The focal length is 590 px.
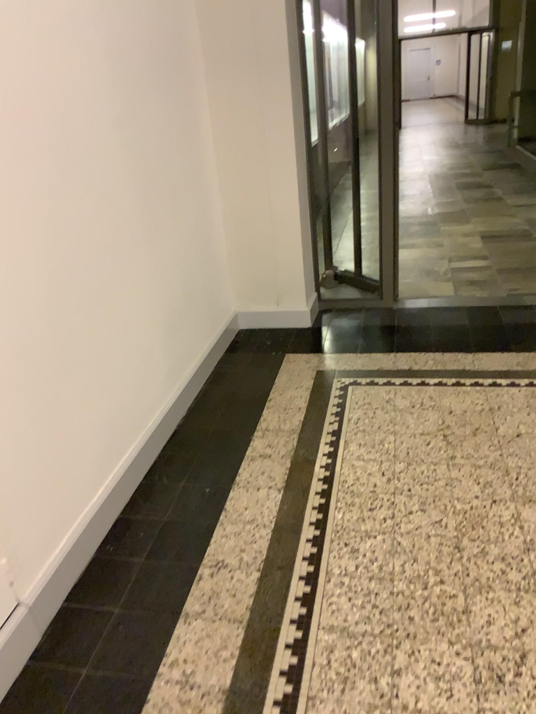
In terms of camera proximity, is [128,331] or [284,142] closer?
[128,331]

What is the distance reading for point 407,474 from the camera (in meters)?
2.23

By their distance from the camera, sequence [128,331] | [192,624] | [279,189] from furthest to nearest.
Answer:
[279,189], [128,331], [192,624]

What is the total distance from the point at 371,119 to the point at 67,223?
2.22 meters

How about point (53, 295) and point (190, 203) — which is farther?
point (190, 203)

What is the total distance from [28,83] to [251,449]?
1543 mm

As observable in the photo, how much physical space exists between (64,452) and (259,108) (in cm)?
220

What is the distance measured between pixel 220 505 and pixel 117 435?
0.47 m

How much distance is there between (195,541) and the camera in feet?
6.53

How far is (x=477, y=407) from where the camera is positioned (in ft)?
8.62

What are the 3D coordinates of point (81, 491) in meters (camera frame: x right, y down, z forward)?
(-0.62, 0.47, 1.96)

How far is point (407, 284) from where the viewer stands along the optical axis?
167 inches

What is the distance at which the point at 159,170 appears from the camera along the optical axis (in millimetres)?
2605

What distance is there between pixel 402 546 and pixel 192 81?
8.04 ft

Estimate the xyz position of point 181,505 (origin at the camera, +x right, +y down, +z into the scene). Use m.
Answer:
(-0.31, 0.57, 2.18)

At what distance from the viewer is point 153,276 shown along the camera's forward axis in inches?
101

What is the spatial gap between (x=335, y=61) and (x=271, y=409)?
269 cm

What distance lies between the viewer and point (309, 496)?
7.09ft

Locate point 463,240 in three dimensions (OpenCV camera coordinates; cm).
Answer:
(164, -91, 494)

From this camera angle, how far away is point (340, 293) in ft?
12.6

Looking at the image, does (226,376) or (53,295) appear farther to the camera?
(226,376)

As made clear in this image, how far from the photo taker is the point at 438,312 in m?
3.68

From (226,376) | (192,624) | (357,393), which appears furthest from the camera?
(226,376)
